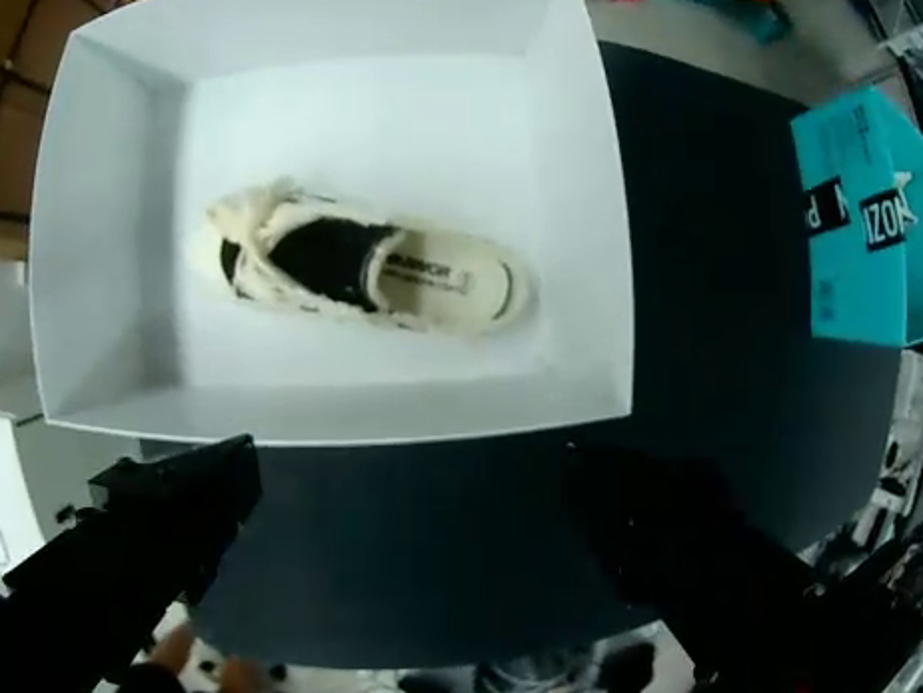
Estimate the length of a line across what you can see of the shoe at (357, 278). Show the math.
True size ~ 7.0 cm
Edges: (346, 317), (376, 214)
Size in pixels = sqrt((376 - 346)**2 + (317 - 214)**2) = 107 px
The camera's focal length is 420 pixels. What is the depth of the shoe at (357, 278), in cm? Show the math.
Depth = focal length * true size / size in pixels = 420 * 7.0 / 107 = 27.5 cm
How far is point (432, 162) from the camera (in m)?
0.341
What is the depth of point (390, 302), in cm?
31.9
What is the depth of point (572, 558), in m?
0.349
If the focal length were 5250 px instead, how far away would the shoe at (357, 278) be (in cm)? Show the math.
Depth = focal length * true size / size in pixels = 5250 * 7.0 / 107 = 343.5 cm
